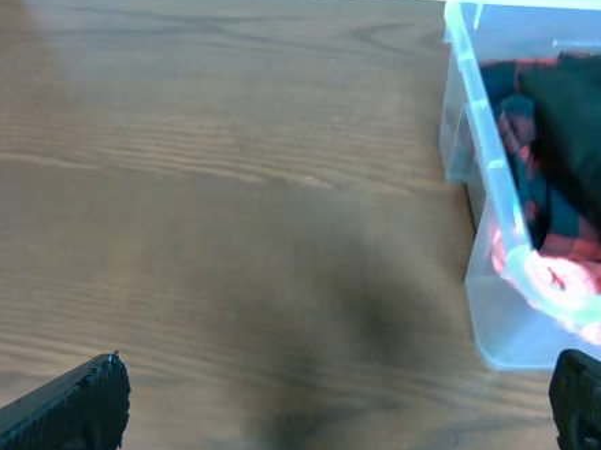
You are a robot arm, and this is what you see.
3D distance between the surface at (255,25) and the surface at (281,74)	11.0 cm
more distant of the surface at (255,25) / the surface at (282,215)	The surface at (255,25)
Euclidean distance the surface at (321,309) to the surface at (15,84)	43.8 cm
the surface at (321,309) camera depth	33.5 cm
